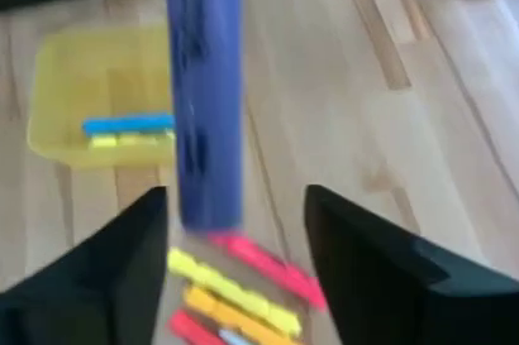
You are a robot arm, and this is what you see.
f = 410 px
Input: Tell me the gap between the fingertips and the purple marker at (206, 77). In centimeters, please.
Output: My estimate: 3.7 cm.
